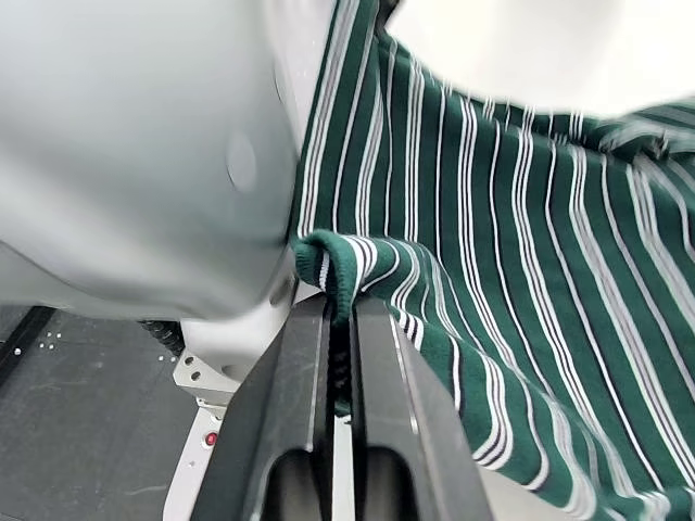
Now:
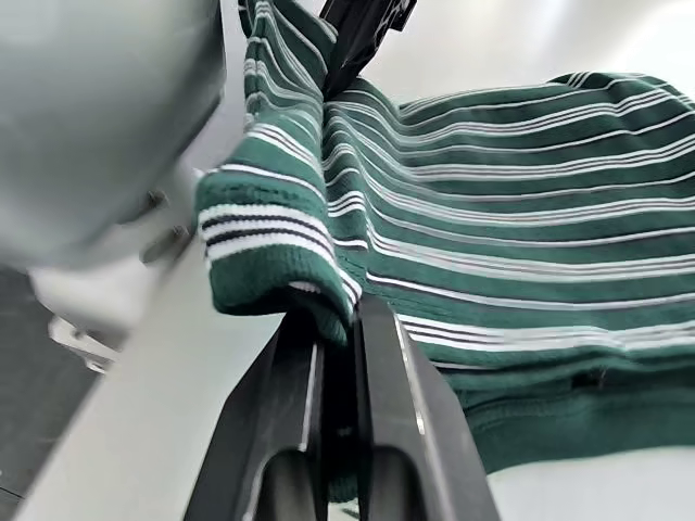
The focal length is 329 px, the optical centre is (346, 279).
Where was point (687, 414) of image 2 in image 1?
out of view
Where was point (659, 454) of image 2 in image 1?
out of view
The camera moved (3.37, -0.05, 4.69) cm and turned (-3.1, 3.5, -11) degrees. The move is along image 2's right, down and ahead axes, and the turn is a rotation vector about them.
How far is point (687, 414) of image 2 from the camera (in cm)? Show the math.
Same point in image 1: out of view, so can't triangulate
Depth by eye ≈ 13.4 cm
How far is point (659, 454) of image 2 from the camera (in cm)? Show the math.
Same point in image 1: out of view, so can't triangulate
Depth by eye ≈ 13.4 cm
